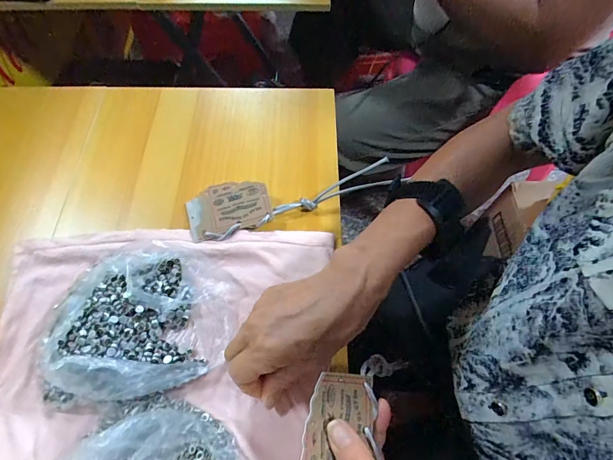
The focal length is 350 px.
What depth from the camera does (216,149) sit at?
42.0 cm

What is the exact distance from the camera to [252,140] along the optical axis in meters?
0.423

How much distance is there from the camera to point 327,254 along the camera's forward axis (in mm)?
348

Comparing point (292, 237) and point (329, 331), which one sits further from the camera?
point (292, 237)

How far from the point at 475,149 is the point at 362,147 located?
0.321m

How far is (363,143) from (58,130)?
449 millimetres

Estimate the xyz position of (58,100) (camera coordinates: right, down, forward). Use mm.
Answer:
(-305, -159, 425)

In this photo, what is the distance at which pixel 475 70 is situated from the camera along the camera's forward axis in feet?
1.813

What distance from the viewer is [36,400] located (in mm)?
289

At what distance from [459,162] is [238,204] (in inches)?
8.44

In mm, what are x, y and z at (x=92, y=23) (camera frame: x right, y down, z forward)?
(-453, -438, 735)

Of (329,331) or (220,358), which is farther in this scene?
(220,358)

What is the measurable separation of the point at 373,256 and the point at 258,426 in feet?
0.551

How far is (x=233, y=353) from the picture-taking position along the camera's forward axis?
275 millimetres

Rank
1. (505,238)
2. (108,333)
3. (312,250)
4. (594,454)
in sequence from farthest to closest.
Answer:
(505,238)
(312,250)
(108,333)
(594,454)

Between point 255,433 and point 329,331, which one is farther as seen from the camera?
point 255,433

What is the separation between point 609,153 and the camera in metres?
0.231

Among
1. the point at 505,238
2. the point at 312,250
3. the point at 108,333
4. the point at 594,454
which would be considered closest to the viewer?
the point at 594,454

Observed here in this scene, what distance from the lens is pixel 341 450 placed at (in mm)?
231

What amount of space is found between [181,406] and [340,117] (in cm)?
47.7

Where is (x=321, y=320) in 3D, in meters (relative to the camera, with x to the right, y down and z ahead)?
(0.010, 0.064, 0.251)

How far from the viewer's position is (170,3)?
534mm

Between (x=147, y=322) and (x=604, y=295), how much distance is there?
0.333 m
